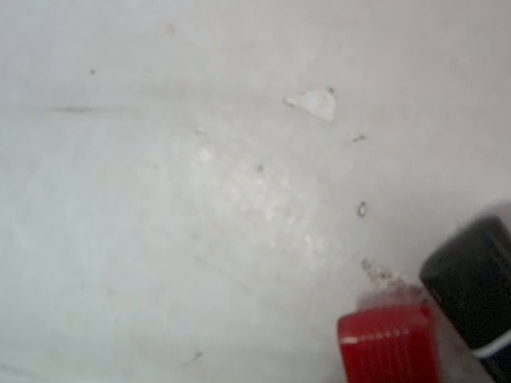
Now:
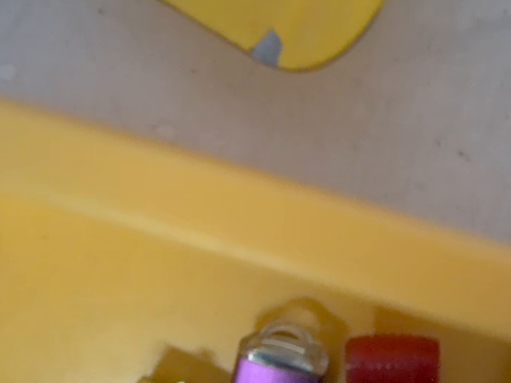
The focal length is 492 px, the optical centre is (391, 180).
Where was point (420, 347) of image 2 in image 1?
moved
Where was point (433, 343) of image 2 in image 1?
moved
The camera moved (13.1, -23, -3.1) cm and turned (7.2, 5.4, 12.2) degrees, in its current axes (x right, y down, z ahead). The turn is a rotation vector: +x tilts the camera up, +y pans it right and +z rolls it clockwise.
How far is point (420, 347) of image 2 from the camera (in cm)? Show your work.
Match in image 1: it moved, so can't triangulate
Depth by eye ≈ 8.6 cm
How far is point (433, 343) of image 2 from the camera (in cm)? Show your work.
Match in image 1: it moved, so can't triangulate
Depth by eye ≈ 8.6 cm
